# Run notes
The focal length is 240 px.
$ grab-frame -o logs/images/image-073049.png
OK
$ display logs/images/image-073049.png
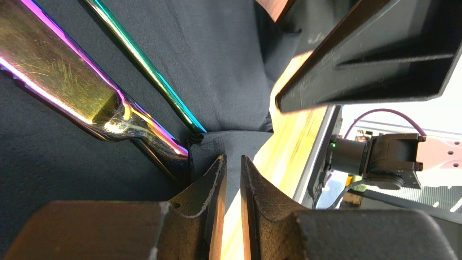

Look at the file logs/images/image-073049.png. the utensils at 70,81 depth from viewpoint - 7.7 centimeters
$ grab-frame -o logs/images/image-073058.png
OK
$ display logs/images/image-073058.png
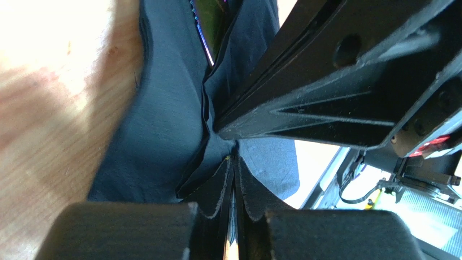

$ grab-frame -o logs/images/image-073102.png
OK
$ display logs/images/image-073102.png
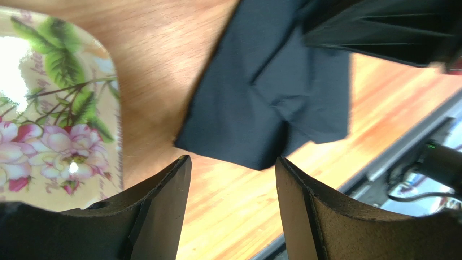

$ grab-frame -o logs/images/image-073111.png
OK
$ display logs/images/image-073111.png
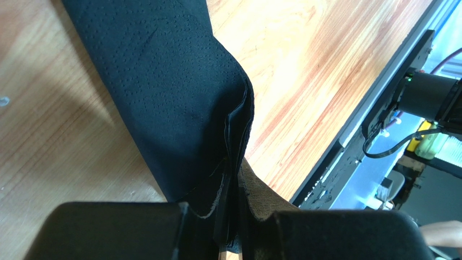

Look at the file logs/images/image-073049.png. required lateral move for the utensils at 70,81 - left
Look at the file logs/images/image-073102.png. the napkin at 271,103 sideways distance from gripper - 2.9 centimeters right
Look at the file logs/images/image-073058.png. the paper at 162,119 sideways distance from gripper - 3.0 centimeters left
